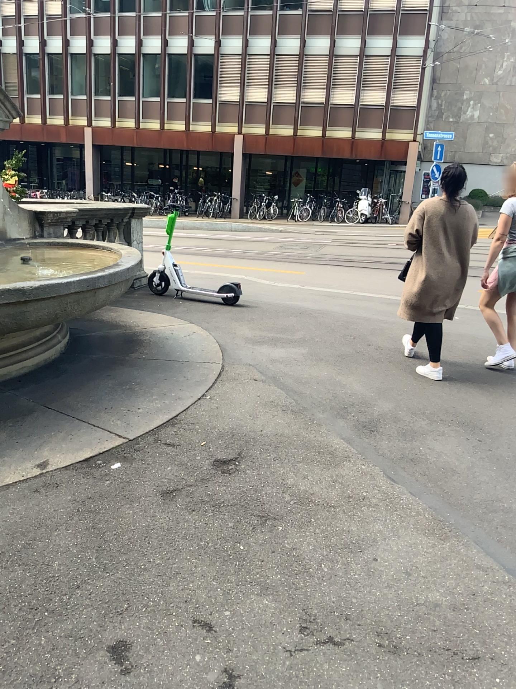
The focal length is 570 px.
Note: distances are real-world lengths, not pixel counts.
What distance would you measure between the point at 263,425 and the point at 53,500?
1.37m

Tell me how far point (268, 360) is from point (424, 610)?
2.81m

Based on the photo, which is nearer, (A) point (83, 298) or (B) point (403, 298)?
(A) point (83, 298)

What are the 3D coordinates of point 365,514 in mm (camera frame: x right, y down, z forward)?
(501, 817, 2646)

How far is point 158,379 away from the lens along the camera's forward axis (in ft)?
13.5

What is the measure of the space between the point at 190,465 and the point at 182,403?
31.2 inches

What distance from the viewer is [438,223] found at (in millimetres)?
4344

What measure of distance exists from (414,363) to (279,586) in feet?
9.96

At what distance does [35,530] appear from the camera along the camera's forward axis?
2371 mm

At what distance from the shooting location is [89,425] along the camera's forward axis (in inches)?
132

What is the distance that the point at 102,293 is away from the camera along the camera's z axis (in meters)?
3.97

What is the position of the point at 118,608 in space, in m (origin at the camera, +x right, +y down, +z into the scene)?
(-0.48, 0.94, 1.98)

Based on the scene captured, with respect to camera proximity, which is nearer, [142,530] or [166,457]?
[142,530]

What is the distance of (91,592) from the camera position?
2051mm

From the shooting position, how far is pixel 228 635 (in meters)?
1.90

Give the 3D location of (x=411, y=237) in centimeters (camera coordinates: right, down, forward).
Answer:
(121, -78, 449)

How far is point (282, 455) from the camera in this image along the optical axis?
318 cm

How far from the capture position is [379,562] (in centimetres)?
231

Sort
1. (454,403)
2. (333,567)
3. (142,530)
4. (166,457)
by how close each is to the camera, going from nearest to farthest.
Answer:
(333,567), (142,530), (166,457), (454,403)

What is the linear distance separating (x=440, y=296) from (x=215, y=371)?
72.3 inches

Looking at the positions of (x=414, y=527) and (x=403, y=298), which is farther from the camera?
(x=403, y=298)

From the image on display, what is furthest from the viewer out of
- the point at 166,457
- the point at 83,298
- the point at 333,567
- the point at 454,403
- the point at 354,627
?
the point at 454,403

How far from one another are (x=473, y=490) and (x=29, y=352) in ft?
10.1
